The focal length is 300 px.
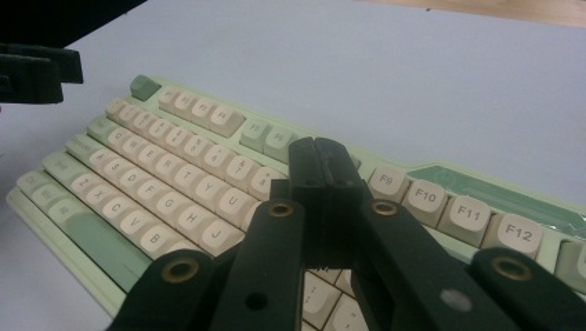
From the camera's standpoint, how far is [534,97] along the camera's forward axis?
0.22m

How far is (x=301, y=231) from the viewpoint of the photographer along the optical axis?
0.07 metres

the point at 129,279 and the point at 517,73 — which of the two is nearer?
the point at 129,279

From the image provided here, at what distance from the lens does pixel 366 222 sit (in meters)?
0.07

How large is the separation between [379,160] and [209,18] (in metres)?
0.33

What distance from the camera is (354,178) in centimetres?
8.4

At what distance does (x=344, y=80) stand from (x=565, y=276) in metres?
0.20

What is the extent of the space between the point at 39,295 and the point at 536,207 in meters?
0.27

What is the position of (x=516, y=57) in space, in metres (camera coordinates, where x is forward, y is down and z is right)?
(0.246, -0.090, 0.185)

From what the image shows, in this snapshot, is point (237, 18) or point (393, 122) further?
point (237, 18)

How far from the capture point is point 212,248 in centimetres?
14.8

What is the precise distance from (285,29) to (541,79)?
0.24m

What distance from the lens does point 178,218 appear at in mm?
162

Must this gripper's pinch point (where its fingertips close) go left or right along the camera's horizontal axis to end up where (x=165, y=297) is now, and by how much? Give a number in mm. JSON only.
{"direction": "left", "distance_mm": 31}

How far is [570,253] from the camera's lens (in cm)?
11.6

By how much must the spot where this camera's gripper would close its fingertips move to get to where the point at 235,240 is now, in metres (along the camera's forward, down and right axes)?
(0.036, 0.031, -0.037)

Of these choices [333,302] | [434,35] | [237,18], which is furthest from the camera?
[237,18]

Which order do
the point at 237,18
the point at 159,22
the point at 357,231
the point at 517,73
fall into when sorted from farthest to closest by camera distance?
the point at 159,22 > the point at 237,18 > the point at 517,73 > the point at 357,231

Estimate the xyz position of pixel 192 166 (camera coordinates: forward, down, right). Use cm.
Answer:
(18.3, 0.1, -6.1)

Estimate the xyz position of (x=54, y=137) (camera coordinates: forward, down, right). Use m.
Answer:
(0.278, -0.026, -0.222)

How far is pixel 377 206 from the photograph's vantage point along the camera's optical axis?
0.08m

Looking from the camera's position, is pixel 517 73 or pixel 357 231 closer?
pixel 357 231

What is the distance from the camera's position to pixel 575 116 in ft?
0.66

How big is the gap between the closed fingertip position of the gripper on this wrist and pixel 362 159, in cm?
6.4

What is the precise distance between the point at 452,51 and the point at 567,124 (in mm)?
108

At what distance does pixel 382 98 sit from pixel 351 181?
0.18 m

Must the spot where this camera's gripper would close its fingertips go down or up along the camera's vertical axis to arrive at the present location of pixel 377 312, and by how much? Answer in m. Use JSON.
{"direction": "down", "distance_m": 0.026}
